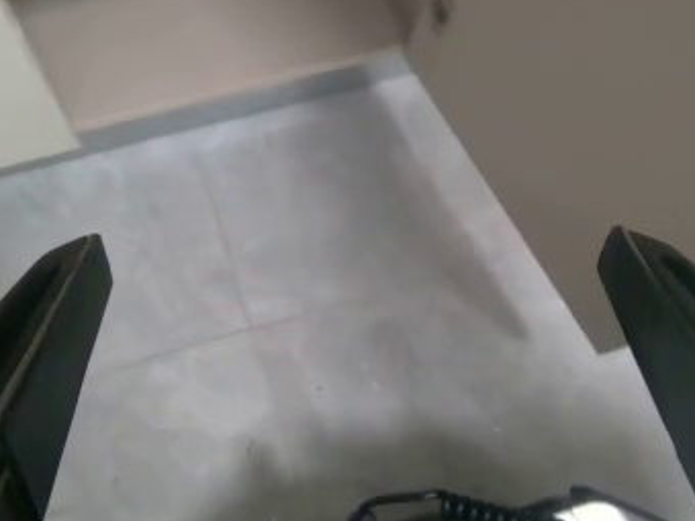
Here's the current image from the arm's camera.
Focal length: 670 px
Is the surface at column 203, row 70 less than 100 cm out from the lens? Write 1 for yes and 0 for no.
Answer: 1
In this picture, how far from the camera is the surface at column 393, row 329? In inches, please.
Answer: 31.5 in
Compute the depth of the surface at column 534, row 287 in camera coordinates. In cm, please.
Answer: 84.4 cm
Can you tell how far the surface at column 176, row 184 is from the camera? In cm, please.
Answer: 82.2 cm
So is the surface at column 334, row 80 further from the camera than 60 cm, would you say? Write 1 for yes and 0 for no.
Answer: 1
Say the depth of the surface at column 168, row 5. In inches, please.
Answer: 30.2 in
